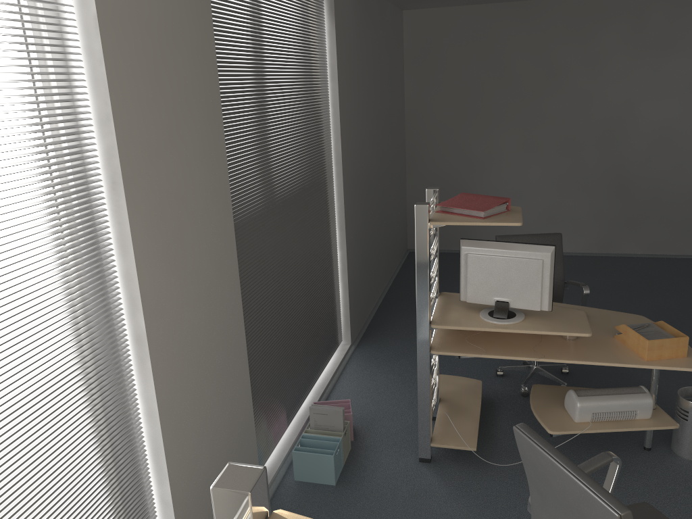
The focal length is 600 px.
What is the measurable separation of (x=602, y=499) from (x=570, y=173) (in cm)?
613

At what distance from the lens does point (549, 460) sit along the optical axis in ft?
6.18

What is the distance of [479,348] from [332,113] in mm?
2211

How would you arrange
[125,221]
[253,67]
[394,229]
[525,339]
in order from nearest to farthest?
[125,221]
[253,67]
[525,339]
[394,229]

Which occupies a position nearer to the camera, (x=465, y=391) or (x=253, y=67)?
(x=253, y=67)

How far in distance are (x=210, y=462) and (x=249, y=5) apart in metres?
2.28

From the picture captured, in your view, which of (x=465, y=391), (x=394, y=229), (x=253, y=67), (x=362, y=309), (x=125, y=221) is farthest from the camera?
(x=394, y=229)

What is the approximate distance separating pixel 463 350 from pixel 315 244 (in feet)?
4.72

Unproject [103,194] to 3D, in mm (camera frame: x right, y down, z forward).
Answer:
(-831, -223, 2050)

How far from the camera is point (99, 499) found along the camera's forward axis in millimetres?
2033

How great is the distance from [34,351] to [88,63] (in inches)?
36.1

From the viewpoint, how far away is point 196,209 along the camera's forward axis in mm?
2505

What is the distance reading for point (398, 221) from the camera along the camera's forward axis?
7.24m

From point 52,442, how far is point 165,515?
2.51 feet

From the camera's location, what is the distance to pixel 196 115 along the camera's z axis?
248 centimetres

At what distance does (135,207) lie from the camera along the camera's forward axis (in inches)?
82.2

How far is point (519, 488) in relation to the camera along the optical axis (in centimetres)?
331

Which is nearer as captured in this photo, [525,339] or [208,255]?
[208,255]

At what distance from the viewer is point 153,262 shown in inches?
86.8

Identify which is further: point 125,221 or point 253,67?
point 253,67

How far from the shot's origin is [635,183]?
23.2ft

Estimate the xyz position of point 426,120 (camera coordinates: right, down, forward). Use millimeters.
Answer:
(1006, -1730, 7463)

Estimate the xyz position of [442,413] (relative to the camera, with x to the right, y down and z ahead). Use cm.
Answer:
(62, 99, 384)
